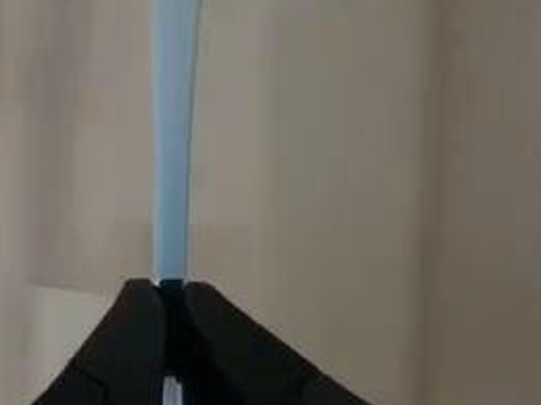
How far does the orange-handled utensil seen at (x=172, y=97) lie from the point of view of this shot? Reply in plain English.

Depth: 108 millimetres.

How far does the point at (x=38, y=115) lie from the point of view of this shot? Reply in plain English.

Depth: 242 millimetres.

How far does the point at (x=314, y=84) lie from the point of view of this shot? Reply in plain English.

Depth: 199 millimetres.

